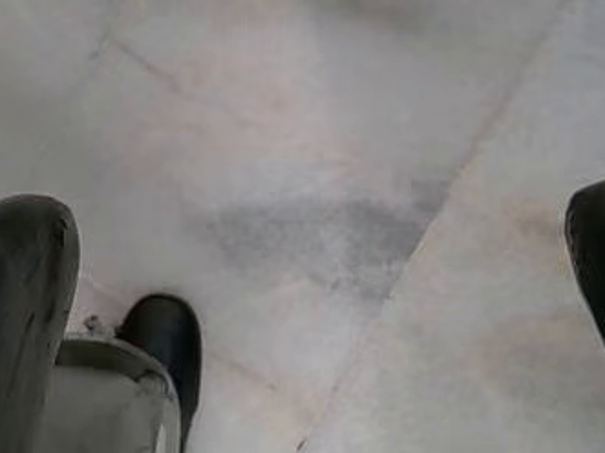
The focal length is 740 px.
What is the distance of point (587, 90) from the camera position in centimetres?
66.5

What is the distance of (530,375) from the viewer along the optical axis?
66.0 cm

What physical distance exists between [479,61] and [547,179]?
0.12 meters

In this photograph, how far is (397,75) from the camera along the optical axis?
2.115ft

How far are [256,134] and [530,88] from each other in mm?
238

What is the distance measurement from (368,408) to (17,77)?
414 millimetres

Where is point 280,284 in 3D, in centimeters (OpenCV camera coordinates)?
(-2.0, 4.9, 63.7)

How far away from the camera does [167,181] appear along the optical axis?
0.63m

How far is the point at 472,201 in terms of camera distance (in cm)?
65.3

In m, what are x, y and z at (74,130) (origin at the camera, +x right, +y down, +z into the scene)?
(-0.196, -0.083, 0.617)

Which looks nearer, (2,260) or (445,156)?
(2,260)

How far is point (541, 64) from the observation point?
2.165 feet

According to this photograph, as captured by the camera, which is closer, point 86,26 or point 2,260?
point 2,260

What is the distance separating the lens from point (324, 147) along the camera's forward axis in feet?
2.10

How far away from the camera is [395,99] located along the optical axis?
0.65 m

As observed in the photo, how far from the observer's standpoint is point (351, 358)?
2.114 feet

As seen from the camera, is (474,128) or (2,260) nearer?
(2,260)

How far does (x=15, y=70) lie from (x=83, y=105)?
0.07 meters

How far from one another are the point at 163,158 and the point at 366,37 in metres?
0.20

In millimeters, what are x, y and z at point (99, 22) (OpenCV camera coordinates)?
(-174, -175, 617)

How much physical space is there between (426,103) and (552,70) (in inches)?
4.42
